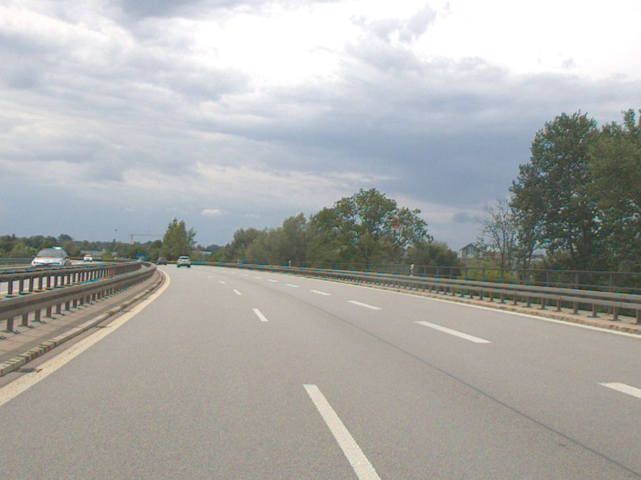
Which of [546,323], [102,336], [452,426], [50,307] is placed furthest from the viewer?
[546,323]

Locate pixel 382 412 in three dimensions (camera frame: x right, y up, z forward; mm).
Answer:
(625, -1649, 9897)

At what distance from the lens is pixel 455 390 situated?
37.4 ft

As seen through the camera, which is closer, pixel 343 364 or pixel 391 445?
pixel 391 445

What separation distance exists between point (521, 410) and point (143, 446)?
4180mm

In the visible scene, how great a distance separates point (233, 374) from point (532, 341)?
752 cm

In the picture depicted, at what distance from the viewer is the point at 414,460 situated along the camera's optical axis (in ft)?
24.6

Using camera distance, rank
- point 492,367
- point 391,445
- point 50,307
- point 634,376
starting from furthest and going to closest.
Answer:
point 50,307 > point 492,367 > point 634,376 > point 391,445

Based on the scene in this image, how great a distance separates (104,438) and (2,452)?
2.90 feet

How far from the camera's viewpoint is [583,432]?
29.2 ft

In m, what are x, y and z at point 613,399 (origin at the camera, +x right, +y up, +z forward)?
(3.23, -1.69, 10.95)

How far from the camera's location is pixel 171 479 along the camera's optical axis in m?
6.81

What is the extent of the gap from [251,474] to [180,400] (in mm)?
3722

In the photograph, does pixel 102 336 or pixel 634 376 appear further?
pixel 102 336

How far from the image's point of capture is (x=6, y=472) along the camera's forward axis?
692 centimetres

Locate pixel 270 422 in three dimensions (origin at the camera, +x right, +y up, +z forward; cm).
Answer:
(-46, -162, 912)

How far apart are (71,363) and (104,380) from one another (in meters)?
2.12

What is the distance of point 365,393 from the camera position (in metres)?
11.3

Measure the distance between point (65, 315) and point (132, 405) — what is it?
12.3 meters

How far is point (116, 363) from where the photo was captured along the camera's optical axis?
45.9ft

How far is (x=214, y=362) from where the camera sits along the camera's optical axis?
14306mm

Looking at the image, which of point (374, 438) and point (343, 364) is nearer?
point (374, 438)

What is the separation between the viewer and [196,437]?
8.35 metres
